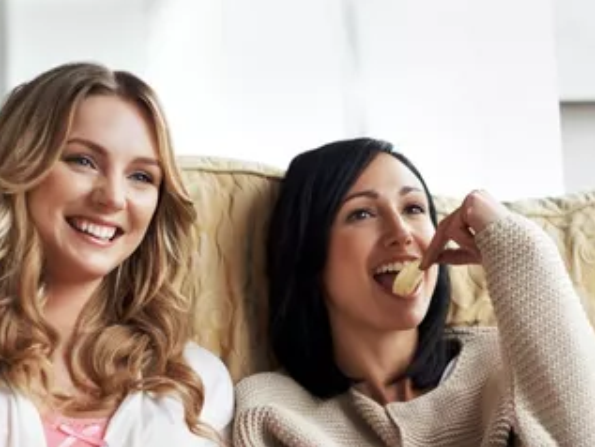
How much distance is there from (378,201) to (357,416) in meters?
0.27

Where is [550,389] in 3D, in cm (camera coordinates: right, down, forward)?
(27, 18, 147)

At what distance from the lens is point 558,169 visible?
2.27 m

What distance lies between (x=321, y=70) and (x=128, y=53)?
303 millimetres

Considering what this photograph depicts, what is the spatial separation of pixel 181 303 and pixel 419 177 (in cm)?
35

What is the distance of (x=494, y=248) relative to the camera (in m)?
1.59

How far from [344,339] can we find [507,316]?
0.27m

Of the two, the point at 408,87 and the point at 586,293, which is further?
the point at 408,87

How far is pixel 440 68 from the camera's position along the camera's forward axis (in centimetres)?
226

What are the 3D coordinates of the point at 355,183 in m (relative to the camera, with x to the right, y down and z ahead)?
(0.07, -0.05, 1.74)

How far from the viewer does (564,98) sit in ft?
7.57

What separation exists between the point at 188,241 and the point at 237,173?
125 mm

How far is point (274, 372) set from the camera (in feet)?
5.63

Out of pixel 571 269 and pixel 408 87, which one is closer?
pixel 571 269

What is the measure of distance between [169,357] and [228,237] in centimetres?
20

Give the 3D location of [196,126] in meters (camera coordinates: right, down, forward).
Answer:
(-0.16, -0.15, 2.17)

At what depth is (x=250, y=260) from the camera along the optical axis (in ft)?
5.84

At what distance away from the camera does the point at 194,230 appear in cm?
175

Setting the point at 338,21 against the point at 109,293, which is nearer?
the point at 109,293

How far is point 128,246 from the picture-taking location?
64.7 inches

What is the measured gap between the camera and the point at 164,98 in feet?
7.08
